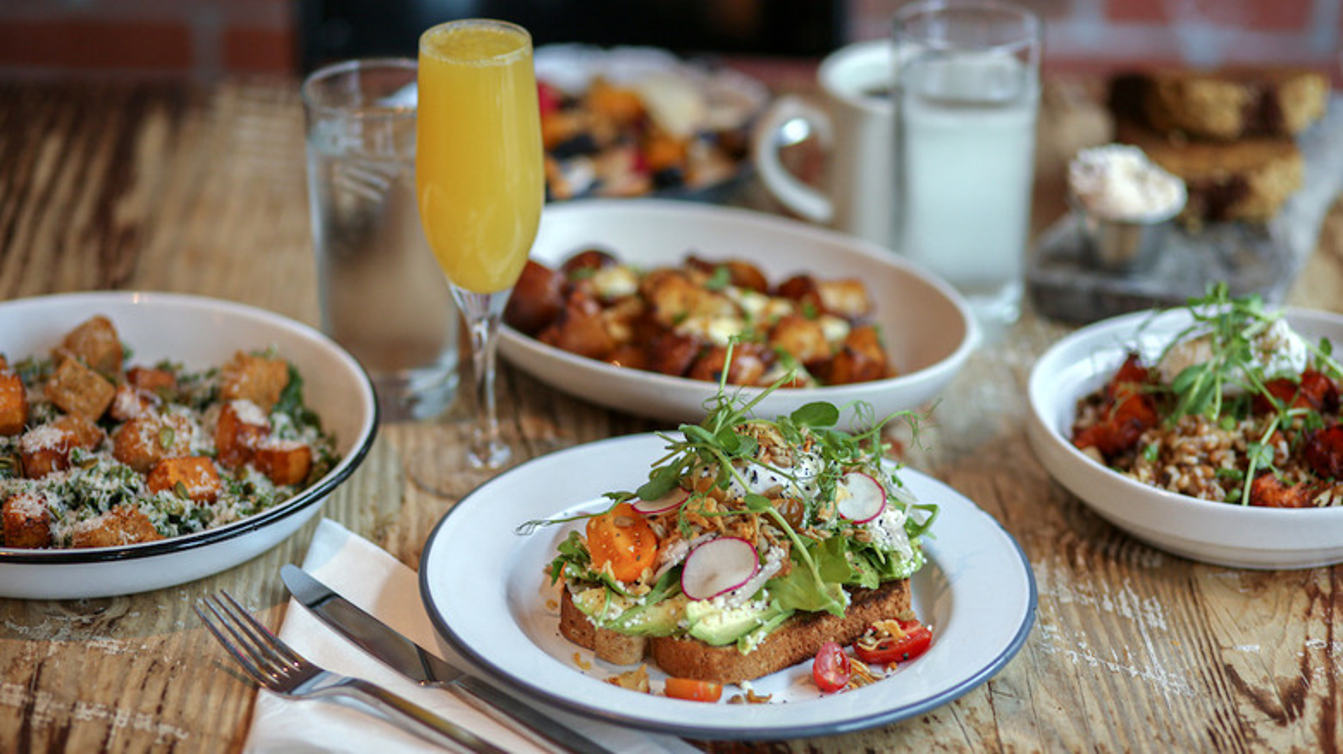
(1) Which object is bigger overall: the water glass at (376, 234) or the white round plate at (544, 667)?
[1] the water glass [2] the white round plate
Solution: 2
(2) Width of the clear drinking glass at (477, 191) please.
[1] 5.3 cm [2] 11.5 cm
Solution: 1
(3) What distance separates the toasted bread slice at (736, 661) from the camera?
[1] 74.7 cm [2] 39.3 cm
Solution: 1
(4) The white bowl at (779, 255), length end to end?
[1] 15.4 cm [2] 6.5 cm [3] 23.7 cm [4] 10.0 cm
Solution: 3
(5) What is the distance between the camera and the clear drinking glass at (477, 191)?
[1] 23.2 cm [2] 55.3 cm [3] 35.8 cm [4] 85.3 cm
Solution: 4
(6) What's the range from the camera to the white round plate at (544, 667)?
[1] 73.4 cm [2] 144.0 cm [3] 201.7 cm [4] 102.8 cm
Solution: 1
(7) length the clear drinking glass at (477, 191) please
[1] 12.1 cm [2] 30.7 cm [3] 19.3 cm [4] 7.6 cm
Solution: 3
